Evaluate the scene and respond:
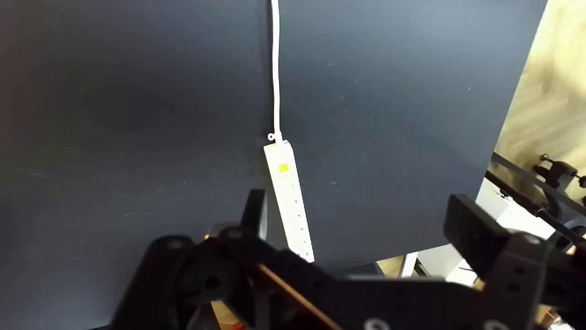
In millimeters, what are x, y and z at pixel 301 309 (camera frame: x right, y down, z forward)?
(2, 34, 80)

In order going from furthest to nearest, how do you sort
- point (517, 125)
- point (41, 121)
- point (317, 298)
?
1. point (517, 125)
2. point (41, 121)
3. point (317, 298)

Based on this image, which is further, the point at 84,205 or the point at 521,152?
the point at 521,152

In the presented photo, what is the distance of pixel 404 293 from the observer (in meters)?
0.091

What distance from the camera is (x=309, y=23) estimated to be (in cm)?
55.8

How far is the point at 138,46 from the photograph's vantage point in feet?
1.660

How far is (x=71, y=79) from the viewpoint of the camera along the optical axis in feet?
1.651

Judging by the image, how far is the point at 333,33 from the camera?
1.896 feet

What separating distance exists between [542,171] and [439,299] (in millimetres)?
3001

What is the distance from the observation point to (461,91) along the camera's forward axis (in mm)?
720

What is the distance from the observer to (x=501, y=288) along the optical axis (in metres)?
0.085

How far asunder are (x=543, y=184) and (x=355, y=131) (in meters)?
1.804

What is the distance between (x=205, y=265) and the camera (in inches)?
4.34

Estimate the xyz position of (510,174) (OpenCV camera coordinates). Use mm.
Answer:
(1534, 55, 2394)

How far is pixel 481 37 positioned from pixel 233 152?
0.539 m

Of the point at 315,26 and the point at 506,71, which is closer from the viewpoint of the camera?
the point at 315,26

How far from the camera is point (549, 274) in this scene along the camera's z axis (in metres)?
0.113

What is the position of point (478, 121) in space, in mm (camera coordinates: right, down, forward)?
(425, -105, 777)

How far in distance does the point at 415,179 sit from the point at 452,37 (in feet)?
1.080

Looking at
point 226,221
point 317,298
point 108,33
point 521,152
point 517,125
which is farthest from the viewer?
point 521,152

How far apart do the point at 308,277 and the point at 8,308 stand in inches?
34.29

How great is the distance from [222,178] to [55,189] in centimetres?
28.4

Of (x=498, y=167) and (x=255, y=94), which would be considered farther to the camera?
(x=498, y=167)
